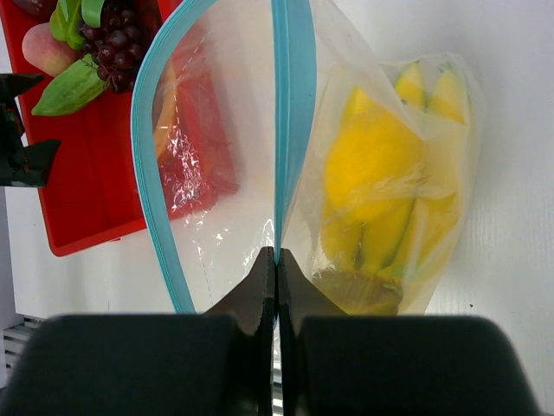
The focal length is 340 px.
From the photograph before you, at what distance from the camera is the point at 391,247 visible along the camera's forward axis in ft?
0.861

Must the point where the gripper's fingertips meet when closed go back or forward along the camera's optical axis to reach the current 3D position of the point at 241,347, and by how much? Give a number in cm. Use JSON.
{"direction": "back", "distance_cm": 10.5}

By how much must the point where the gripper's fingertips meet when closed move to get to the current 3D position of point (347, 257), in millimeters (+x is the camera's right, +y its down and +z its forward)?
(54, 16, 114)

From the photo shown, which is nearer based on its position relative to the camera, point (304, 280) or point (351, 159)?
point (304, 280)

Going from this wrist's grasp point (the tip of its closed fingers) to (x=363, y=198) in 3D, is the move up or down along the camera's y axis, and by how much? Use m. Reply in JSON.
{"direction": "up", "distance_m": 0.030}

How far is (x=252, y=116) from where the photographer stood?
1.301 feet

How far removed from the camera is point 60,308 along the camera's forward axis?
0.605 m

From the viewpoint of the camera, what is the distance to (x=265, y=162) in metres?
0.396

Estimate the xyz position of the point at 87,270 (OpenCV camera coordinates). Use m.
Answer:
(-0.320, 0.098, 0.559)

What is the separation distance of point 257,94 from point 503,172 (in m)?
0.261

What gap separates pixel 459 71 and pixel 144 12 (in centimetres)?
38.0

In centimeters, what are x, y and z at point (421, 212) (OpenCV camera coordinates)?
(11.0, 0.1, 26.4)

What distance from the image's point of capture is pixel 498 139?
0.956 ft

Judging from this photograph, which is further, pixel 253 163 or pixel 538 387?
pixel 253 163

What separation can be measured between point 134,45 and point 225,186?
20.8 centimetres

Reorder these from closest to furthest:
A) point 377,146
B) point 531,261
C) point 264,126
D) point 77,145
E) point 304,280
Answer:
point 304,280, point 377,146, point 531,261, point 264,126, point 77,145

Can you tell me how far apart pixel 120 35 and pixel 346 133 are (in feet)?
1.049

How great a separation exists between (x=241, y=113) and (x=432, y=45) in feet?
0.693

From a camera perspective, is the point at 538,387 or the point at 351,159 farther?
the point at 538,387

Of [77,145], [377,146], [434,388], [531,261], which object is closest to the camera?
[434,388]

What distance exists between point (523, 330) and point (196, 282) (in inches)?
14.05

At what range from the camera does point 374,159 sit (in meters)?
0.256

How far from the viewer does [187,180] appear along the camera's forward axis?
0.394m

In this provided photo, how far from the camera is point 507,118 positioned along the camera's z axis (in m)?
0.288

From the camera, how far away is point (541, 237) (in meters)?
0.282

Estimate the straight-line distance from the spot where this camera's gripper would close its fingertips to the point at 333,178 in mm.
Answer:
131

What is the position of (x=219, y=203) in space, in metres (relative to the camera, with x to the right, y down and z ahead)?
(-0.076, -0.011, 0.424)
